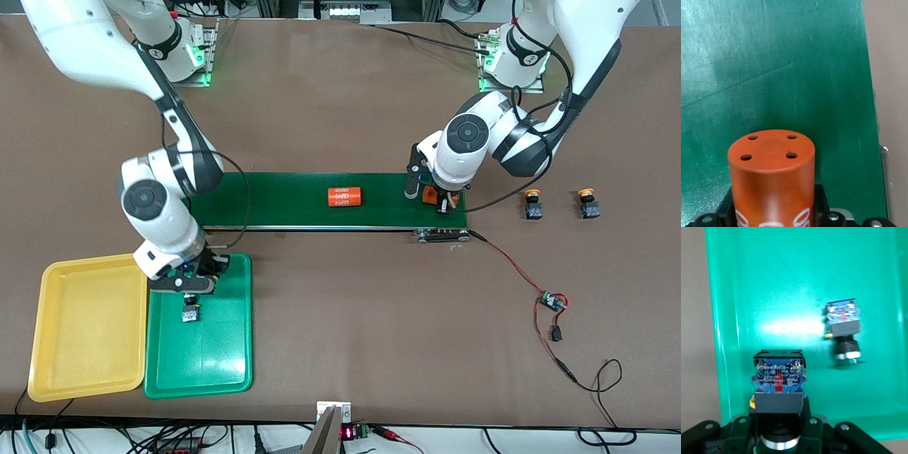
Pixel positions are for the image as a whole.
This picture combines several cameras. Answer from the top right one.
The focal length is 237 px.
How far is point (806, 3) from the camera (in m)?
0.144
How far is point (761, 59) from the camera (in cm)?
14.8
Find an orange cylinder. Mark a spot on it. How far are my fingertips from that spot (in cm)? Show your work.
Where the fingertips would meet: pixel (777, 197), depth ≈ 16.4 cm
Orange cylinder: pixel (772, 188), depth ≈ 11.1 cm
Ahead = object depth − fingertip depth = 11.1 − 16.4 = -5.3 cm
Right of the fingertips ≈ 0.1 cm
Down from the fingertips ≈ -2.5 cm
Distance = √(ahead² + right² + down²) = √((-5.3)² + 0.1² + (-2.5)²) = 5.9 cm
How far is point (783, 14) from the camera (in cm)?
14.4
